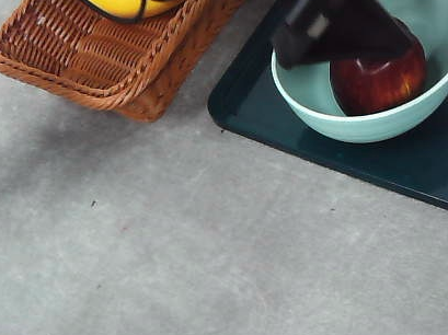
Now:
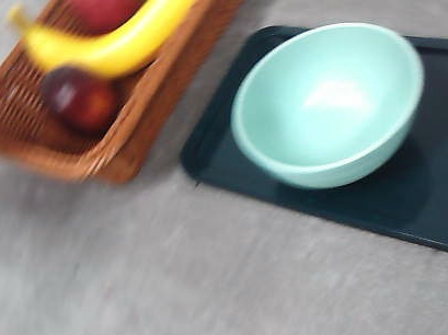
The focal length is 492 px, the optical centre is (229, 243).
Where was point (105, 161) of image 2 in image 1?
[131, 96]
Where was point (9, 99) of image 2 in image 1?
[36, 27]
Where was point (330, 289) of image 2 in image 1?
[349, 246]
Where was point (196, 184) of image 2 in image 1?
[222, 130]
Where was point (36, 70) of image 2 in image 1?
[66, 0]
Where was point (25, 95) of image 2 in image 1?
[52, 26]
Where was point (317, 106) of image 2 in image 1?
hidden
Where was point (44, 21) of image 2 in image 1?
out of view
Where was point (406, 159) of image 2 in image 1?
[443, 122]
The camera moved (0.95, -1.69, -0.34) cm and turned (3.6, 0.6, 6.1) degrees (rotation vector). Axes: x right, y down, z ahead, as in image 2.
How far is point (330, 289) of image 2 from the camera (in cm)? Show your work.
In image 1: (349, 246)
Lens distortion: small
With the camera's turn undone = (349, 246) rotated by (-3.6, -0.6, -6.1) degrees = (345, 264)
Shift in y = 264 - 289 = -25 px
Pixels from centre = 264 - 243 = 21 px
Depth = (focal length * move down - pixels from centre * move ahead) / shift = (492 * (-1.69) - 21 * (-0.34)) / (-25) = (-831.48 - (-7.14)) / (-25) = -824.34 / (-25) = 33.0 cm
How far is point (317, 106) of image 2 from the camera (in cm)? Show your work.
In image 1: hidden, so can't triangulate
Depth by eye ≈ 37.6 cm
